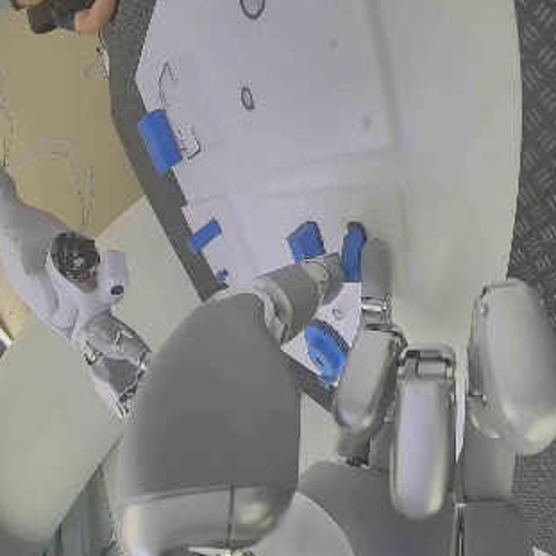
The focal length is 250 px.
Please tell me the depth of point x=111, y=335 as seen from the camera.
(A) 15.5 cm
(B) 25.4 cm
(B)
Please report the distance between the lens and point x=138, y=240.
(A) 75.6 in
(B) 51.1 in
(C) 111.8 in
(B)
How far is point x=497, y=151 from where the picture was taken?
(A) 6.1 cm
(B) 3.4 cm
(A)
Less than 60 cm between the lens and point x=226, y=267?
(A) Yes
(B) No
(A)
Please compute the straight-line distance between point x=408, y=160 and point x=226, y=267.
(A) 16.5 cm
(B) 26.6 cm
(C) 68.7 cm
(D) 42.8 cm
(B)
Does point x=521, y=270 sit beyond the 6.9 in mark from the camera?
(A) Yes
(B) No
(B)
